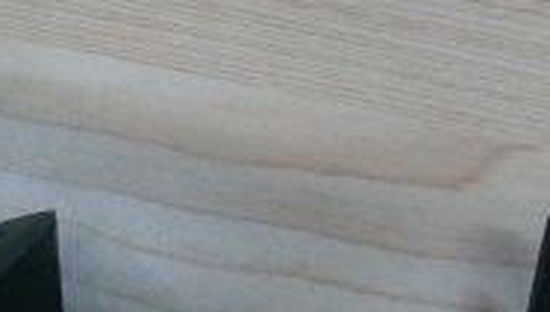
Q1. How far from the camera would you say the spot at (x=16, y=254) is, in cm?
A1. roughly 7.5 cm

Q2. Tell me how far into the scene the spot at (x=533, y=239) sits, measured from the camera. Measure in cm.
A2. roughly 11.4 cm

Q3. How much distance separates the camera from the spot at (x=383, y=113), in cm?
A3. roughly 12.8 cm

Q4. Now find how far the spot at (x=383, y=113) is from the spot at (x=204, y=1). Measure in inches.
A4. roughly 1.8 in

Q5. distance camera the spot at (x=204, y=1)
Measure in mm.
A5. roughly 143 mm

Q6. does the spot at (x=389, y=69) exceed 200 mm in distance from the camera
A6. no

